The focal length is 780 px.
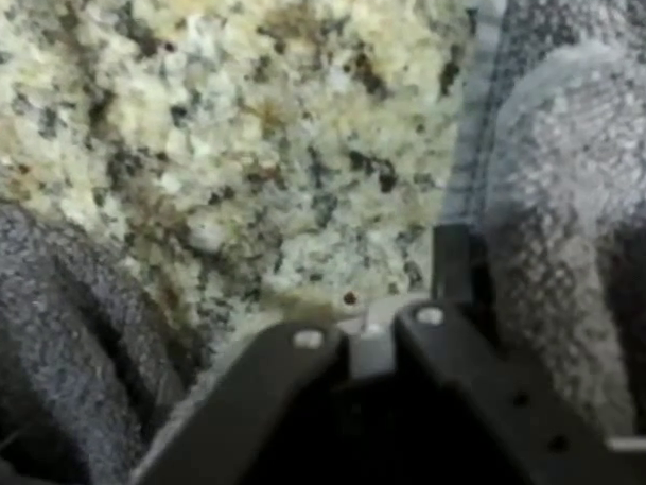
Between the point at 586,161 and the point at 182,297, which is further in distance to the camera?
the point at 182,297

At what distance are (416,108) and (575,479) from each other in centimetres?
10.8

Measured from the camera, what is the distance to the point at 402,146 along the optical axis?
176 millimetres

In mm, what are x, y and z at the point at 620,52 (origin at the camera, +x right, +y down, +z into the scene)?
(56, -36, 140)

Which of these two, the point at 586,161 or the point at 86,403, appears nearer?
the point at 586,161

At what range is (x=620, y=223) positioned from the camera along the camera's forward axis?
0.13 m

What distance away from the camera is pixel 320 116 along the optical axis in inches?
6.98

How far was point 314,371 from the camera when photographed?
0.11m

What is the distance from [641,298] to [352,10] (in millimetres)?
86

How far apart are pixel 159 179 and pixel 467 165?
7.3cm

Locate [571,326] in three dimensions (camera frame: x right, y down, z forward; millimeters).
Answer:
(38, 13, 117)

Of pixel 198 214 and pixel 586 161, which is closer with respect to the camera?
pixel 586 161

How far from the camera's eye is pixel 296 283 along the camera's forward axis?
19.8cm

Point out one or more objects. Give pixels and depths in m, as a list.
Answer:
- speckled countertop (208, 28): 0.174 m

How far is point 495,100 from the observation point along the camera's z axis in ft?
0.52

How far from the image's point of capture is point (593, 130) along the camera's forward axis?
0.13 m

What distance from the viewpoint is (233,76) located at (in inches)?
7.01

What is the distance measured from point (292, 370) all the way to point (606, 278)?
54 millimetres
